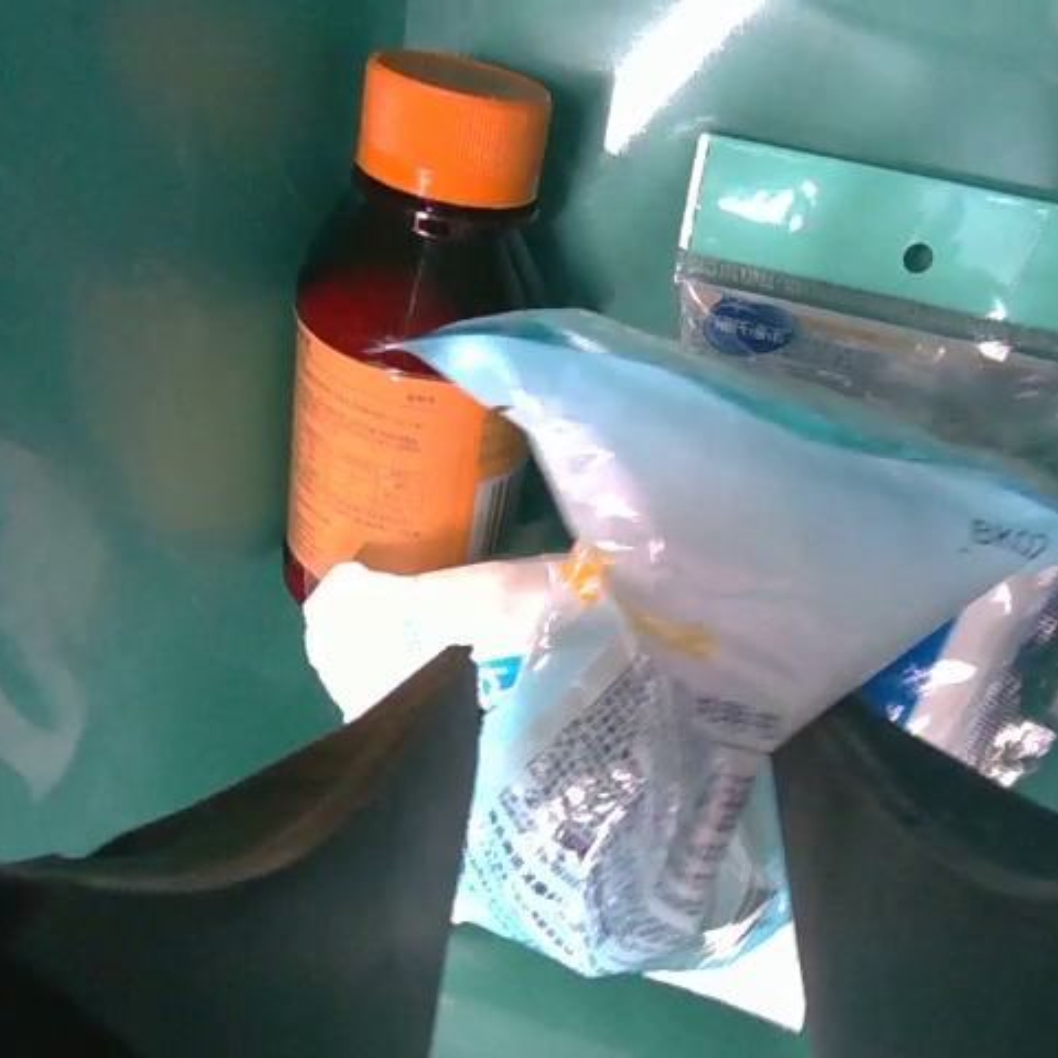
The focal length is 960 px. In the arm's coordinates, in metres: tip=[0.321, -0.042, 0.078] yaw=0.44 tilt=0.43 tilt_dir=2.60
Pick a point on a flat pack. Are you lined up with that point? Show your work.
Flat pack: pixel (920, 232)
Going straight down, the gripper lands at: (622, 661)
Error right in the image ≈ 0.038 m
Error up in the image ≈ 0.056 m
Image right, in the arm's axes = (cos(yaw), sin(yaw)) = (cos(0.44), sin(0.44)) = (0.905, 0.426)
Image up, in the arm's axes = (-sin(yaw), cos(yaw)) = (-0.426, 0.905)
Move = error right · image right + error up · image up = 0.038 · (0.905, 0.426) + 0.056 · (-0.426, 0.905) = (0.011, 0.067) m
Target = tip + move = (0.321, -0.042) + (0.011, 0.067) = (0.332, 0.025) m
Length of the move = √(0.011² + 0.067²) = 0.068 m
Lined up (within 0.02 m)? 0.068 ≥ 0.02, so no
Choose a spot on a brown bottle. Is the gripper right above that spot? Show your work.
Brown bottle: pixel (400, 422)
Going straight down, the gripper lands at: (622, 661)
Error right in the image ≈ -0.040 m
Error up in the image ≈ 0.030 m
Image right, in the arm's axes = (cos(yaw), sin(yaw)) = (cos(0.44), sin(0.44)) = (0.905, 0.426)
Image up, in the arm's axes = (-sin(yaw), cos(yaw)) = (-0.426, 0.905)
Move = error right · image right + error up · image up = -0.040 · (0.905, 0.426) + 0.030 · (-0.426, 0.905) = (-0.049, 0.010) m
Target = tip + move = (0.321, -0.042) + (-0.049, 0.010) = (0.272, -0.032) m
Length of the move = √((-0.049)² + 0.010²) = 0.050 m
Lined up (within 0.02 m)? 0.050 ≥ 0.02, so no
